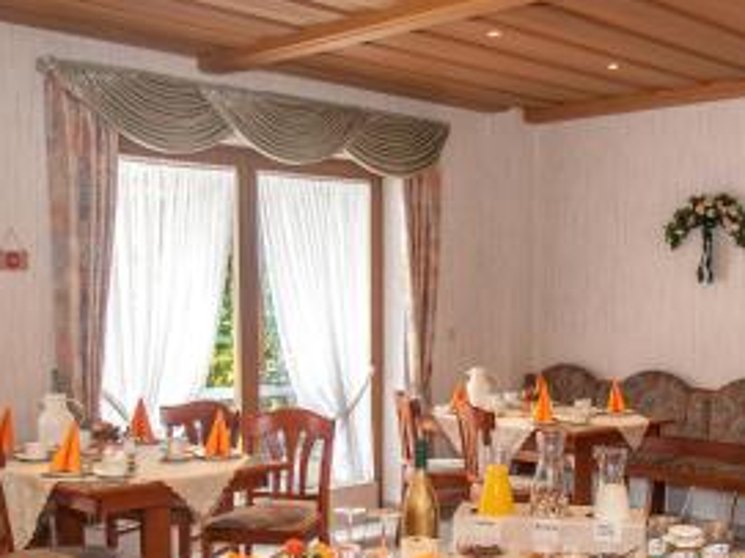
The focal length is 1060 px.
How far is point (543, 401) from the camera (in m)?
5.324
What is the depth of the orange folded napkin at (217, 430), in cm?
420.3
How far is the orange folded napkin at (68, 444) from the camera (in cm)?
378.3
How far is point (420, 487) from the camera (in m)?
2.359
